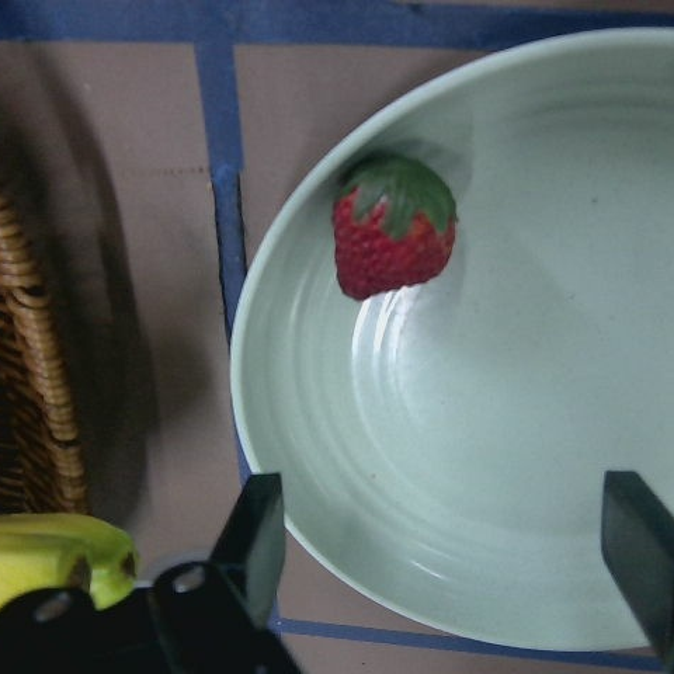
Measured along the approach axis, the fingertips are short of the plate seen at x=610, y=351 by 38 mm.
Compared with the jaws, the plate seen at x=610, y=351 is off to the right.
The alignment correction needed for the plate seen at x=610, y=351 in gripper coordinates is 49 mm right and 27 mm up.
